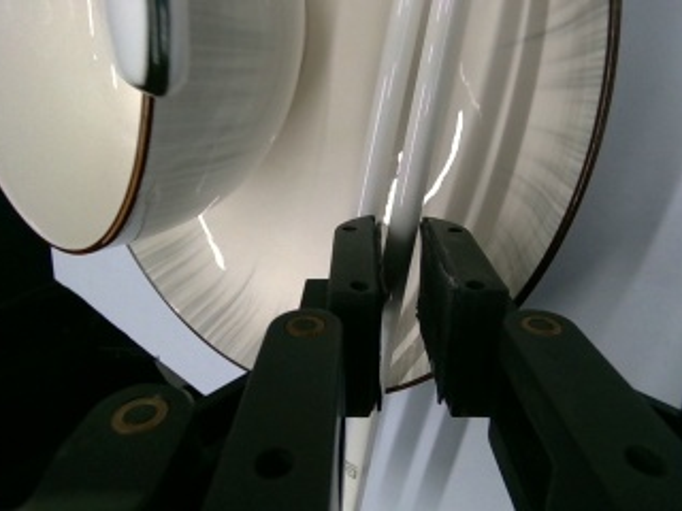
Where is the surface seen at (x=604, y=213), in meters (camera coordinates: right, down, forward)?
(0.061, -0.010, 0.103)

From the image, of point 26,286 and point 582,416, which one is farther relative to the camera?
point 26,286

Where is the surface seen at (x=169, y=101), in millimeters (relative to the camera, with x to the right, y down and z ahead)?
(-29, -26, 79)

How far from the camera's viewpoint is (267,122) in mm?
107

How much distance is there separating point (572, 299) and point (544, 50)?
0.196ft

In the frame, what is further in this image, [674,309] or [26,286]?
[26,286]

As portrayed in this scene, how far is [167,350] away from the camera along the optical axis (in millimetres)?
254

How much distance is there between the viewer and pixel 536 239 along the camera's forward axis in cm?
9.3

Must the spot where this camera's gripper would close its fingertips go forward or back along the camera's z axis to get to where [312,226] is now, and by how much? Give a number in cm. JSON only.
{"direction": "forward", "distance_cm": 4.4}

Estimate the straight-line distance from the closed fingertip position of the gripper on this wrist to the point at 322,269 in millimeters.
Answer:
50

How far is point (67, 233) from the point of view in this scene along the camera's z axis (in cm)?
12.3

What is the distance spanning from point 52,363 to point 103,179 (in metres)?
1.204

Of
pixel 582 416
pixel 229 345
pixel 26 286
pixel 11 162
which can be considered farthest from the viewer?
pixel 26 286

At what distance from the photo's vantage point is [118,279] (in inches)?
10.46

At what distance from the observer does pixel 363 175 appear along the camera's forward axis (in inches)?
5.37

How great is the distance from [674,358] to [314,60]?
0.405 feet

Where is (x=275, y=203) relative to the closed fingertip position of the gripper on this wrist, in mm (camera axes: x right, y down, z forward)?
(-39, -26, 51)

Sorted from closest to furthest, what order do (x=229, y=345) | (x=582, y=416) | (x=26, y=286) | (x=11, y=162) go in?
(x=582, y=416)
(x=11, y=162)
(x=229, y=345)
(x=26, y=286)

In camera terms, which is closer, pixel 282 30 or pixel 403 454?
pixel 282 30

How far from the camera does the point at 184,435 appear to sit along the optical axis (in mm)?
56

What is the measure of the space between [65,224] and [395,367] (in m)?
0.094

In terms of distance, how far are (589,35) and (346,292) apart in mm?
61

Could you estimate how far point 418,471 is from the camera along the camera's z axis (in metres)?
0.164

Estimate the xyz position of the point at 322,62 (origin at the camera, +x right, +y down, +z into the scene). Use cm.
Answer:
(-0.5, -5.6, 13.6)

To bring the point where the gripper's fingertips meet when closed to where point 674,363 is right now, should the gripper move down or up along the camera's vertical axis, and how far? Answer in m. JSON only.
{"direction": "down", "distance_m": 0.018}

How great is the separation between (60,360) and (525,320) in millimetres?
1309

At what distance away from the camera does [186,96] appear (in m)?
0.081
